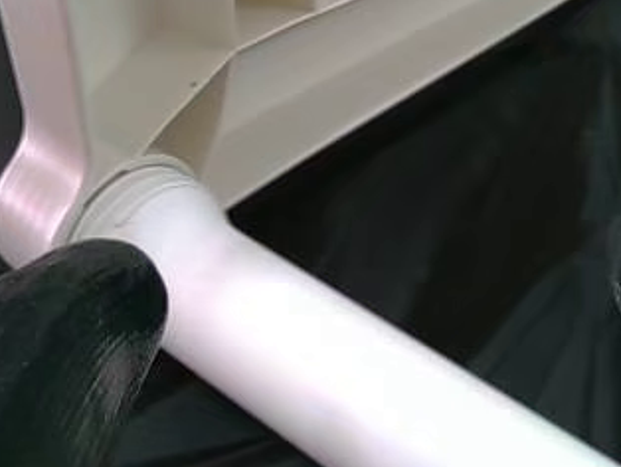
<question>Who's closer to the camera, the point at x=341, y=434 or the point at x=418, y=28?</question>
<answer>The closer one is the point at x=341, y=434.</answer>
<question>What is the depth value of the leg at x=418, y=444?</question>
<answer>Roughly 18.0 centimeters from the viewpoint.</answer>
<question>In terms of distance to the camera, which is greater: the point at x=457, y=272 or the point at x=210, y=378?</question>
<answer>The point at x=457, y=272 is the farther one.</answer>
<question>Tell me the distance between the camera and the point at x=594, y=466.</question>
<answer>Close to 17.0 centimeters.</answer>
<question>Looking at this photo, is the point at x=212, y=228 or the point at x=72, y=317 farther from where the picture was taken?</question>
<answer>The point at x=212, y=228 lies farther out.</answer>
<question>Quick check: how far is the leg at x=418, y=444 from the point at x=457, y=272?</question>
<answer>Straight line: 10.7 centimeters.</answer>
